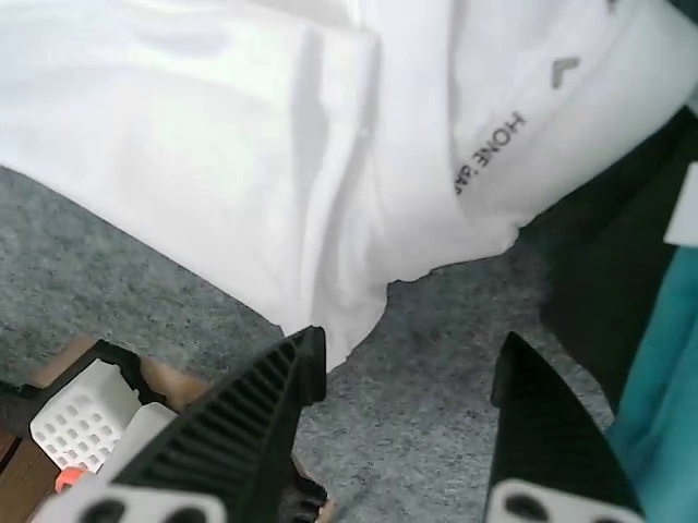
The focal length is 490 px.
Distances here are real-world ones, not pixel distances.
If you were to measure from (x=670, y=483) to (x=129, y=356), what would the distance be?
0.186 m

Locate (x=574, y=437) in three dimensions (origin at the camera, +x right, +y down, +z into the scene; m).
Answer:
(0.039, 0.032, 0.089)

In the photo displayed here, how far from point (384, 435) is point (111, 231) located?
127 mm

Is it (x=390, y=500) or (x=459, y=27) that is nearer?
(x=459, y=27)

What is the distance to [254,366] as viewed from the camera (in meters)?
0.109

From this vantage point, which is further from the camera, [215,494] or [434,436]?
[434,436]

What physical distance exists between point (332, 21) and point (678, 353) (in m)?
0.098

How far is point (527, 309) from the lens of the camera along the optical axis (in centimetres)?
15.2

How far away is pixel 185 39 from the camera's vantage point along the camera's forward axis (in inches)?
4.54

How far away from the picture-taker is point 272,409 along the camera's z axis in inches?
3.88

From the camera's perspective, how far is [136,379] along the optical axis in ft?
0.684

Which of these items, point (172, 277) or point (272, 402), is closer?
point (272, 402)

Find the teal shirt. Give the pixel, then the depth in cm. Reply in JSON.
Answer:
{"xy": [665, 435], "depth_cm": 9.2}

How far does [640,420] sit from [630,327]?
2.3 cm

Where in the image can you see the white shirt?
[217, 154]

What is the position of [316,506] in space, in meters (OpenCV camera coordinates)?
(-0.020, 0.117, 0.235)

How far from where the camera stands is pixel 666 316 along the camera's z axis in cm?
9.9

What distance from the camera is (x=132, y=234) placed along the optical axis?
152mm

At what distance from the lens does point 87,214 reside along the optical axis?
0.161m
